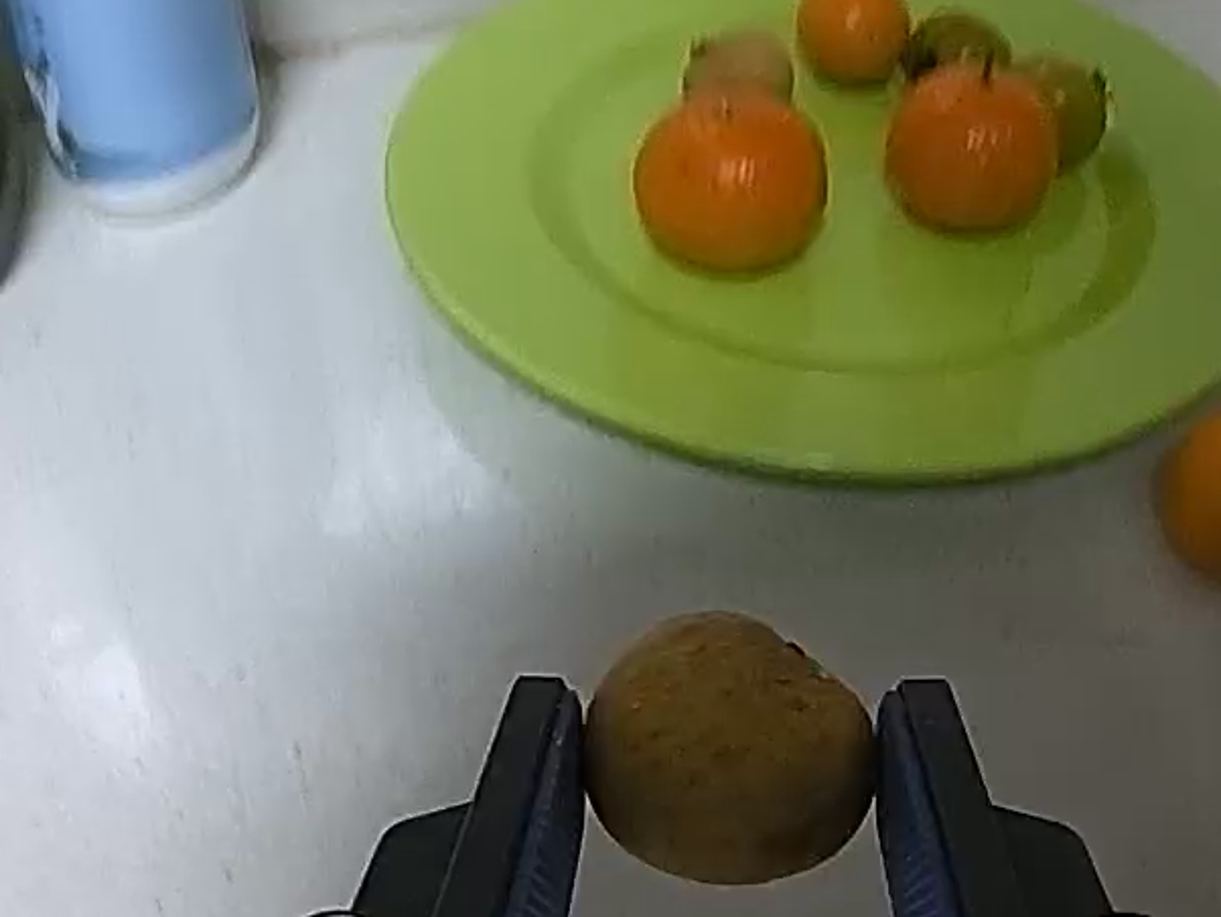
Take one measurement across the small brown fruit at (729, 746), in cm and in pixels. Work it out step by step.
Actual size ≈ 2.6 cm
Endpoints: (729, 613), (729, 885)
Size in pixels = 885 − 613 = 272 px
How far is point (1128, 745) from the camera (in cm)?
20.4
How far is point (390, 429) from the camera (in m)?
0.252
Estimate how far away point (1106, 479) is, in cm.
24.7
